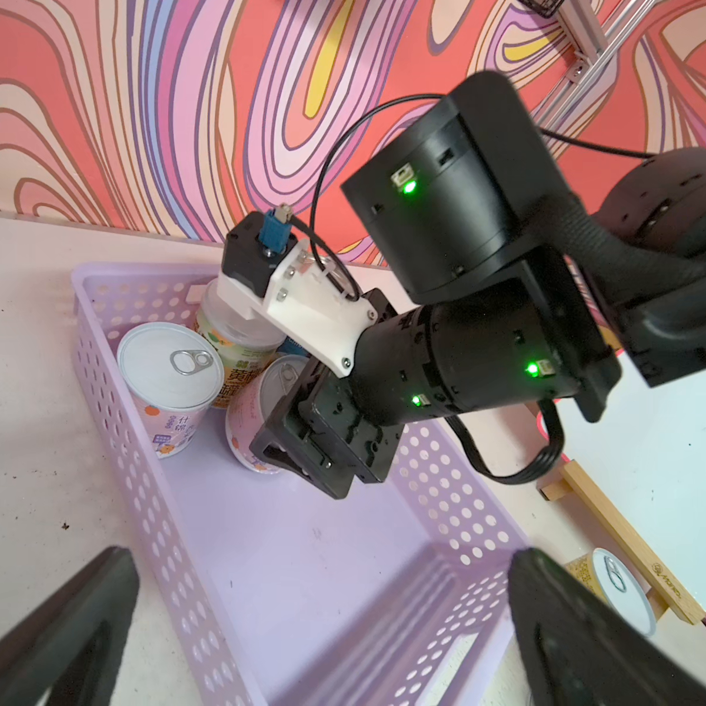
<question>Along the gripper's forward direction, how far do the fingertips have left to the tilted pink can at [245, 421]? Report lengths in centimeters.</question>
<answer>Roughly 18.3 cm ahead of the tips.</answer>
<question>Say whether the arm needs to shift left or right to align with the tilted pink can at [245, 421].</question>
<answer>That's left.</answer>
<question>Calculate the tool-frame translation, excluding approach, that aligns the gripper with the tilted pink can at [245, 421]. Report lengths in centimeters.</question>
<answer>You'd move 5.7 cm to the left and 9.6 cm down.</answer>
